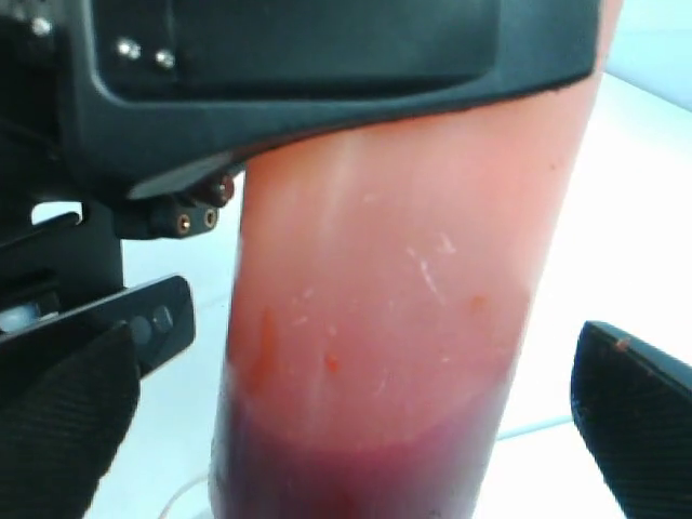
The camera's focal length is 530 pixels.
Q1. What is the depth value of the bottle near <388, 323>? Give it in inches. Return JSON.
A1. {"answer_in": 4}

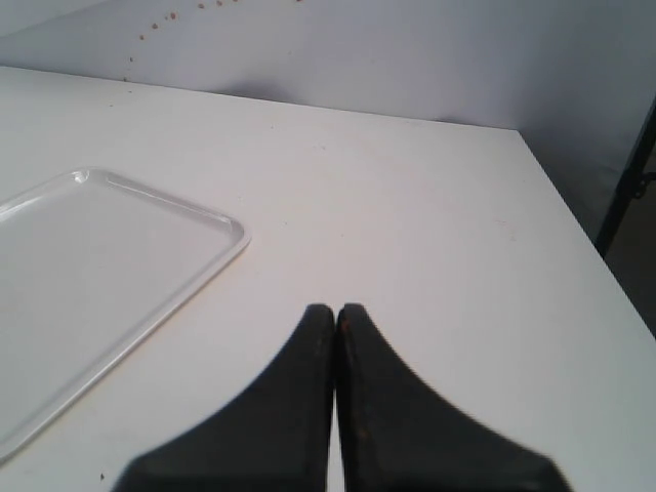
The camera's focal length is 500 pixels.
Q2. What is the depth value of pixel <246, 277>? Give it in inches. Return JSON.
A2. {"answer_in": 16}

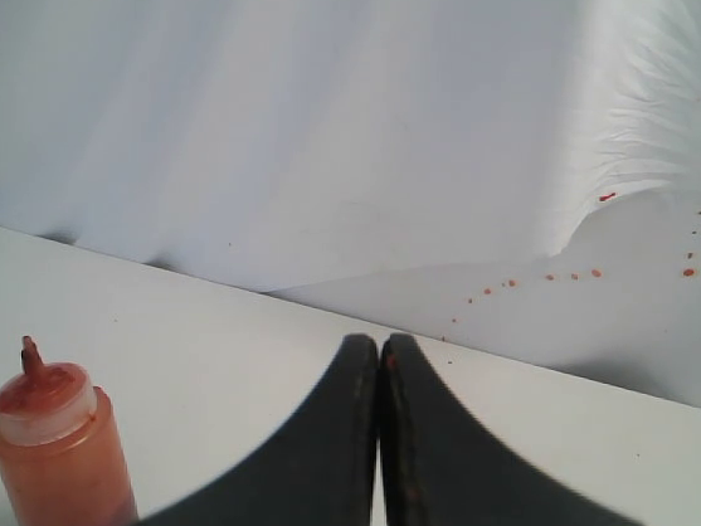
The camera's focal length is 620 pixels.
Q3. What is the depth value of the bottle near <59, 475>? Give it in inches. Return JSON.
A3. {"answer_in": 15}

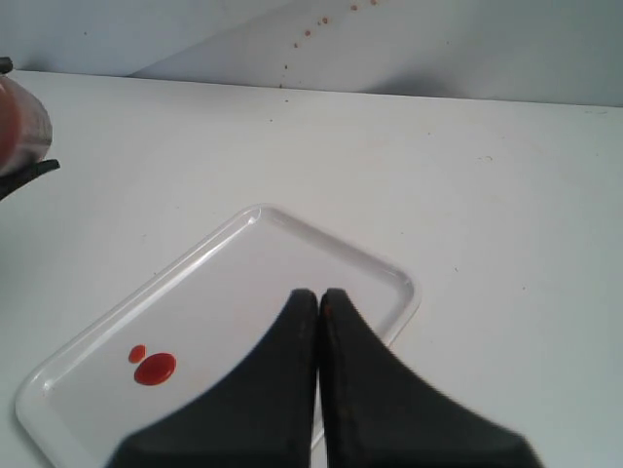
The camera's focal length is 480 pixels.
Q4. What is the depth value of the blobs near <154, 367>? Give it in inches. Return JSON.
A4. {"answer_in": 14}

